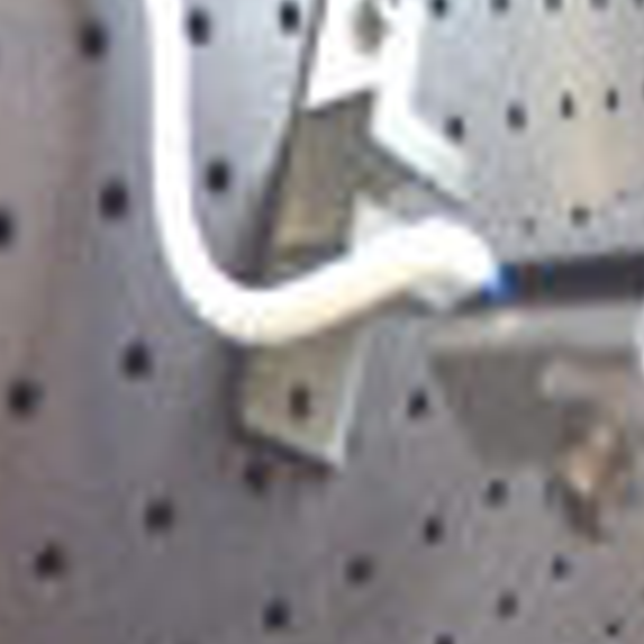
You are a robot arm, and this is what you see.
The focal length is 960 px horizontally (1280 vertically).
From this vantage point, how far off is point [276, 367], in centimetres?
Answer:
Point [276, 367] sits about 20.5 cm away.
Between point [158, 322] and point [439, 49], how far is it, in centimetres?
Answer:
They're about 9.7 cm apart.
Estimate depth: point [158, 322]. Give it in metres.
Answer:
The camera is 0.191 m from point [158, 322].
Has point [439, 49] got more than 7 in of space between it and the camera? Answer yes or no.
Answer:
Yes.
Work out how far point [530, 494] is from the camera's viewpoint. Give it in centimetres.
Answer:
Its depth is about 26.3 cm.
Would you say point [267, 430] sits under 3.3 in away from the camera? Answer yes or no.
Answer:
No.
